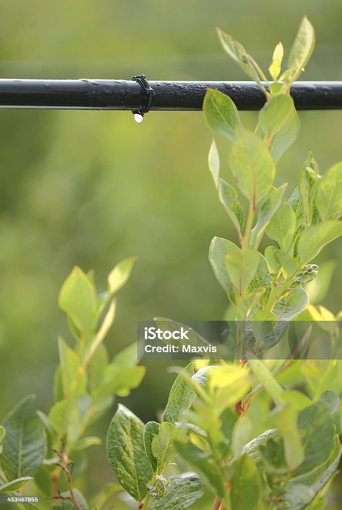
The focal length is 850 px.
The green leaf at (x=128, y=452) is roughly 19 millimetres across.
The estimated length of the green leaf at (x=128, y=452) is 49 millimetres.
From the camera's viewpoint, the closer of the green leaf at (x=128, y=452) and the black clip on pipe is the green leaf.
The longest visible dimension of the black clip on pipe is 28 millimetres.
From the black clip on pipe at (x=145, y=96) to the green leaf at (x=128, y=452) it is 208 millimetres.
